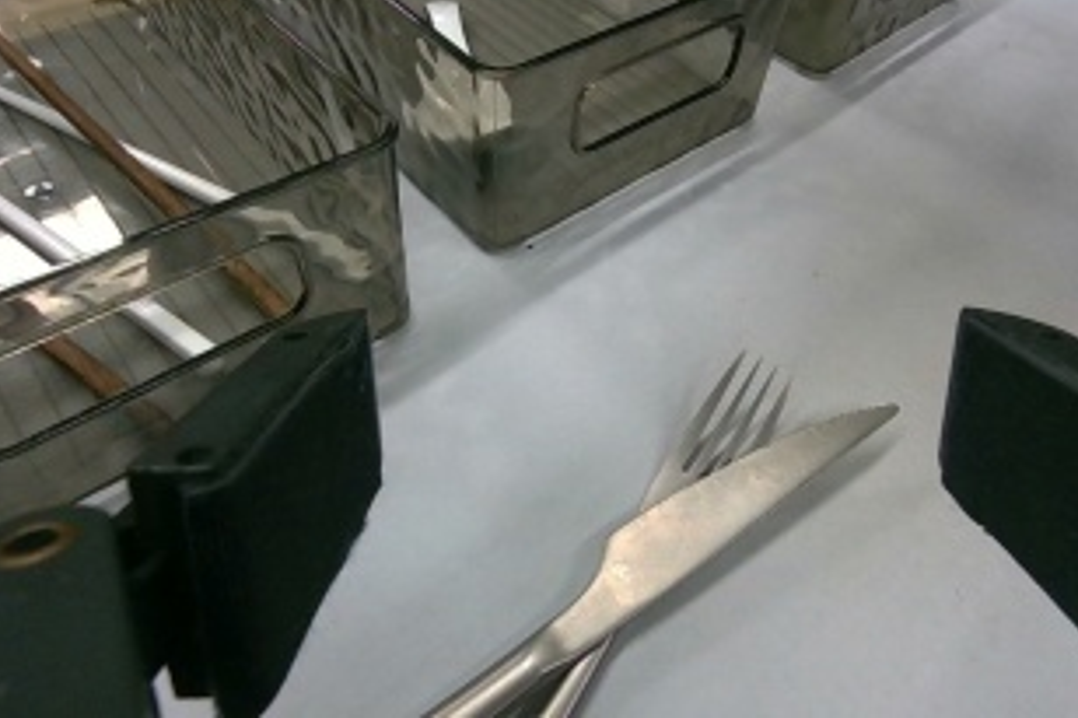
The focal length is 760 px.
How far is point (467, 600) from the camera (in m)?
0.194
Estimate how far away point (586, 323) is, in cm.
25.8
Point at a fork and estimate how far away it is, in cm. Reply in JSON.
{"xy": [719, 439], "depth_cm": 23.3}
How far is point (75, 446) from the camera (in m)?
0.184
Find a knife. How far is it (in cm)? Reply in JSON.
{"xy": [677, 534], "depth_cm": 20.2}
